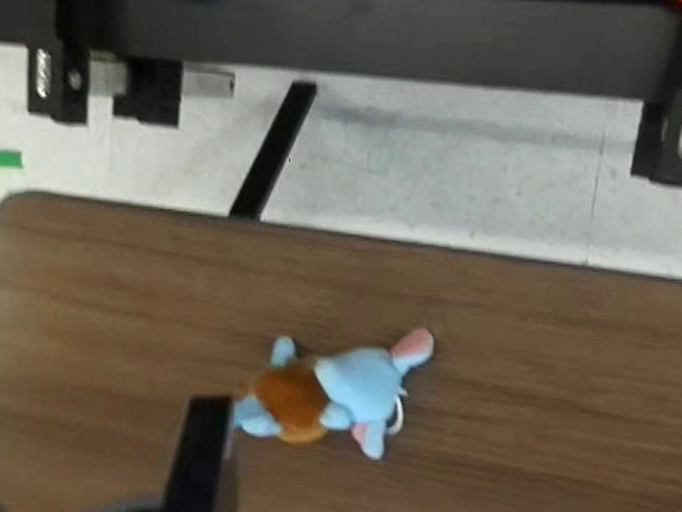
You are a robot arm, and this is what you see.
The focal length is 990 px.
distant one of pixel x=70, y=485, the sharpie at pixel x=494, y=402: no sharpie in this image
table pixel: x=586, y=372
